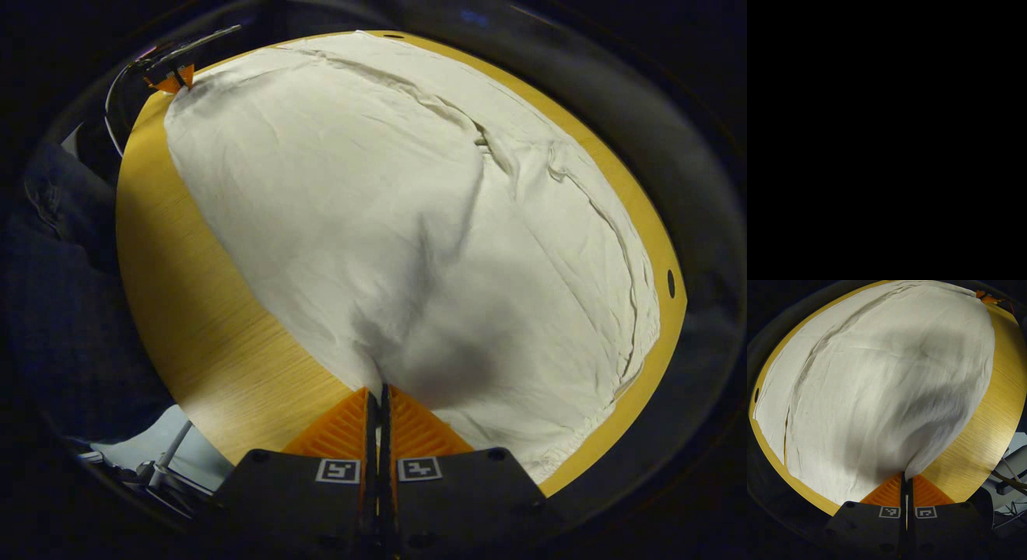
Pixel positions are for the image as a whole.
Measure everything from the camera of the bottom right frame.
The camera sees the trousers located at x=876, y=388 at a depth of five inches.
The estimated distance from the wooden table located at x=993, y=408 to pixel x=862, y=435 is six inches.
The camera is separated from pixel x=990, y=390 by four inches.
Between pixel x=942, y=393 and pixel x=862, y=435, the object deeper in the scene is pixel x=862, y=435.
Taking depth into account, pixel x=814, y=458 and the trousers located at x=876, y=388 are six inches apart.
The image puts the wooden table located at x=993, y=408 at a depth of four inches.
